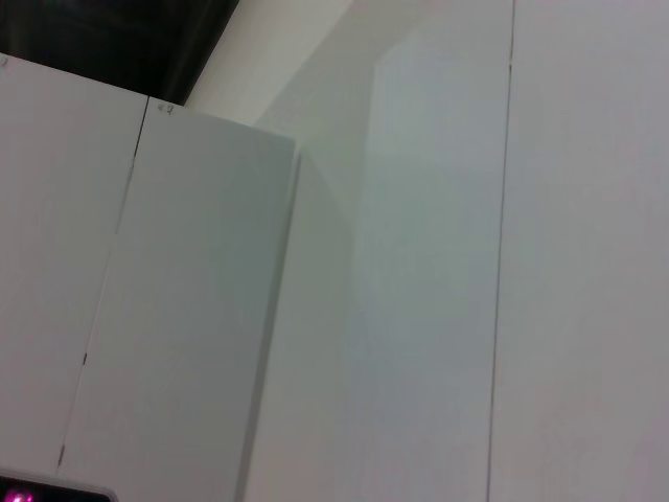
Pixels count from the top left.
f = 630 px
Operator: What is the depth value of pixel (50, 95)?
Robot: roughly 123.3 centimeters
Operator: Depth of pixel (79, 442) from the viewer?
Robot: roughly 115.4 centimeters
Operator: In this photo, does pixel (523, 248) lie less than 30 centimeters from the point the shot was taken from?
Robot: no
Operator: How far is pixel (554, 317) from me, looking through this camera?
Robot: roughly 60.0 centimeters
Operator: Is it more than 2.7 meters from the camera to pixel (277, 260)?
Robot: no
